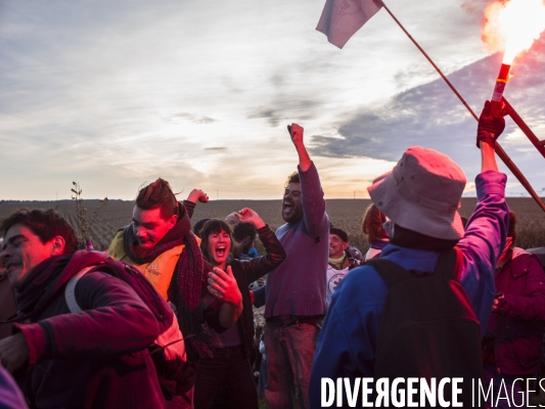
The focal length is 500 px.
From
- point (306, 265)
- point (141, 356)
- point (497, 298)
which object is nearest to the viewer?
point (141, 356)

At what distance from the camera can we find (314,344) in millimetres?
4374

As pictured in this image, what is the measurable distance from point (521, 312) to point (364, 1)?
2.80 meters

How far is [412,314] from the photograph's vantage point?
1.77 meters

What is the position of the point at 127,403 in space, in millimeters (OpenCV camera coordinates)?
(-616, 844, 2135)

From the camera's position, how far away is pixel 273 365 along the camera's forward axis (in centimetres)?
446

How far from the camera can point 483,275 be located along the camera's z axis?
85.4 inches

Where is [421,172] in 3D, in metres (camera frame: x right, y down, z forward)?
(0.62, -0.13, 2.07)

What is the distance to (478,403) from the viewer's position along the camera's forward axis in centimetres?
189

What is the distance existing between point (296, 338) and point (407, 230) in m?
2.63

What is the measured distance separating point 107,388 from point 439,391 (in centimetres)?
132

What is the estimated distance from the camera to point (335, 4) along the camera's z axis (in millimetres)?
4289

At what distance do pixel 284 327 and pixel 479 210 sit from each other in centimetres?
238

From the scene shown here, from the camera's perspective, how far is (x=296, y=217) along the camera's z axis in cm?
481

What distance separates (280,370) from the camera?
4452 mm

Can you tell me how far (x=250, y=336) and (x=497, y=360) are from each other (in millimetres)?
2027

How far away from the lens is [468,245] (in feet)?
7.38

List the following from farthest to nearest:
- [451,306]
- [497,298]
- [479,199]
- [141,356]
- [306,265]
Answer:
[306,265], [497,298], [479,199], [141,356], [451,306]

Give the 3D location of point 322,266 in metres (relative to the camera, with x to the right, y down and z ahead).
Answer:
(0.47, 0.58, 4.65)

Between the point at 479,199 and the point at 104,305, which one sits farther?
the point at 479,199

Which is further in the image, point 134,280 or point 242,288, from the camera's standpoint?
point 242,288

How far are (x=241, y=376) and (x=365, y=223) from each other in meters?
1.80

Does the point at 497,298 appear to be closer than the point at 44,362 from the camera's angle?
No
